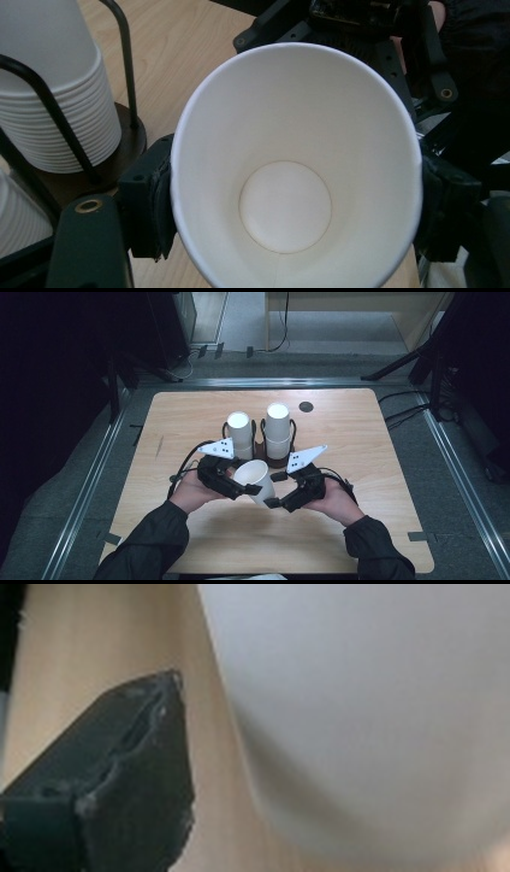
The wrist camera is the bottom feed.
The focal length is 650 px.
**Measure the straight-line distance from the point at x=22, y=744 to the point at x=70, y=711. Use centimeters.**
2.2cm

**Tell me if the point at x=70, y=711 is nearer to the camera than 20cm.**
no

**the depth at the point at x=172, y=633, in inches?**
11.3in

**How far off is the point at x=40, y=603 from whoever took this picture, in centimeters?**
33.1cm

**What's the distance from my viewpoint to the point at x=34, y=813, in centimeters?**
6.8cm

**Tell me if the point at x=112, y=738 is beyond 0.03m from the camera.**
yes

